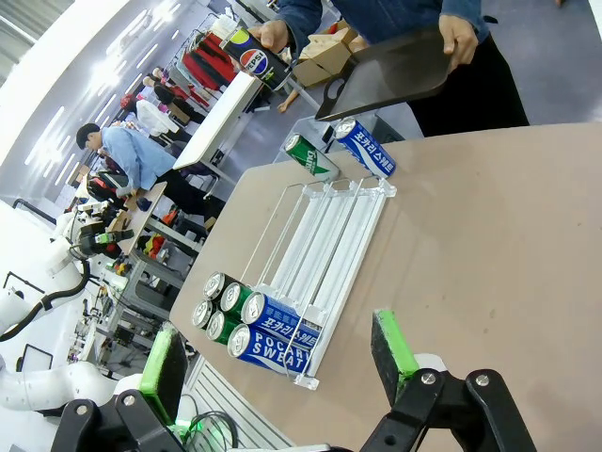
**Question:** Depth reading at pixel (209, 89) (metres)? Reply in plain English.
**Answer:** That's 3.95 m.

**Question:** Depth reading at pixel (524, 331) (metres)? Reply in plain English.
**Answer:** That's 0.33 m.

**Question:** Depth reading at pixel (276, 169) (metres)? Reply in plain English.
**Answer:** That's 1.02 m.

